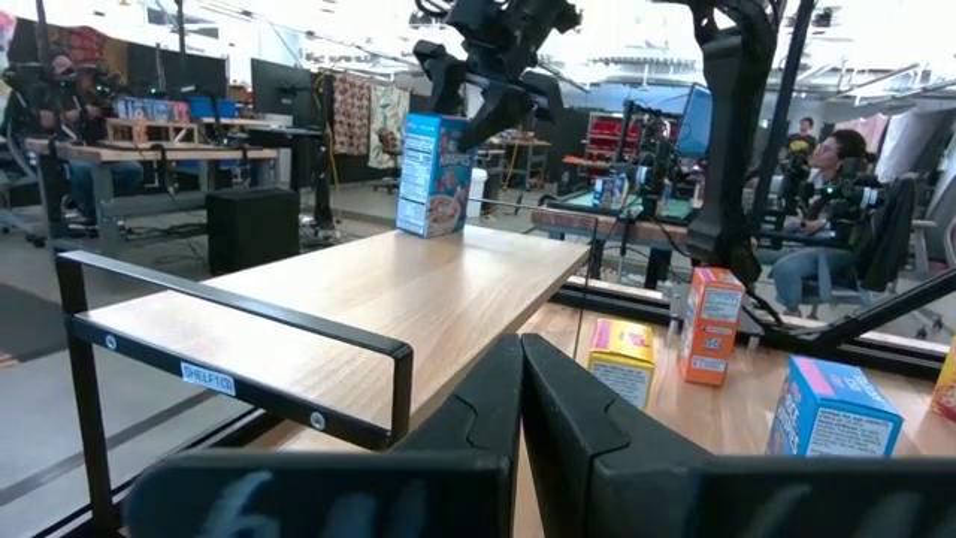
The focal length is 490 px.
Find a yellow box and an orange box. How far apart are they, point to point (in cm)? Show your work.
Yellow box: at (622, 342), depth ≈ 34.2 cm
Orange box: at (714, 298), depth ≈ 52.9 cm
Offset across the image ≈ 15.8 cm
Depth offset = 52.9 − 34.2 = 18.7 cm
Total distance = √(offset across the image² + depth offset²) = √(15.8² + 18.7²) = 24.5 cm
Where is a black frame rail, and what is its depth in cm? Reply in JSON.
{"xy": [87, 335], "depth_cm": 24.3}
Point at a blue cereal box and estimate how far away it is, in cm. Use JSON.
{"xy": [838, 419], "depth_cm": 28.5}
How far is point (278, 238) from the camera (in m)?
3.39
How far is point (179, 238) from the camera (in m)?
3.55
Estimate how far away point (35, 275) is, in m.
2.98
